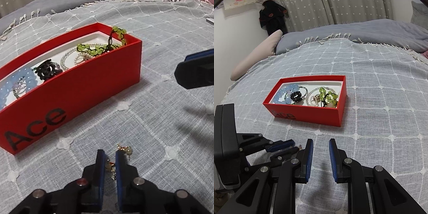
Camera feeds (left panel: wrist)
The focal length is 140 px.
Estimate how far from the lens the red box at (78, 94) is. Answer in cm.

13.1 centimetres

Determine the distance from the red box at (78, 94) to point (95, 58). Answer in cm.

3.7 centimetres

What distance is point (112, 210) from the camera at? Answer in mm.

89 millimetres

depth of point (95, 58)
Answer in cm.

11.5 centimetres

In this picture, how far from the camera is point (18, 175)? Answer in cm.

11.2 centimetres

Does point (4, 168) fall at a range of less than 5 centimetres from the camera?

no

